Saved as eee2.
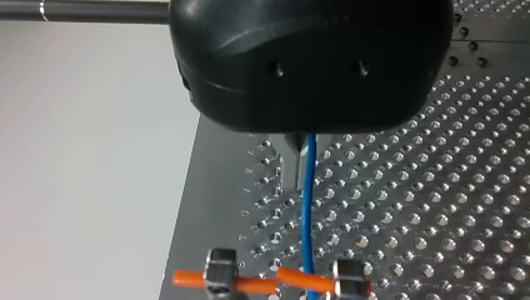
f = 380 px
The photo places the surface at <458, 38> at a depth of 43.5 centimeters.
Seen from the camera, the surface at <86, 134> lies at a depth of 34.7 centimeters.
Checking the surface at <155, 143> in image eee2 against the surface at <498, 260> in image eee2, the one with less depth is the surface at <498, 260> in image eee2.
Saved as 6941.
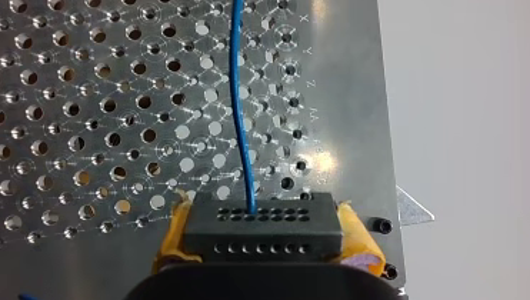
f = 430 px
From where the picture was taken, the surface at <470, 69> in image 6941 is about 30.7 centimeters away.
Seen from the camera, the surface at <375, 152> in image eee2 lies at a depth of 32.1 centimeters.
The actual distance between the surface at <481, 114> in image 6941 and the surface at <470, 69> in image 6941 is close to 3.3 centimeters.
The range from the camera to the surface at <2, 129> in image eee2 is 34.9 centimeters.
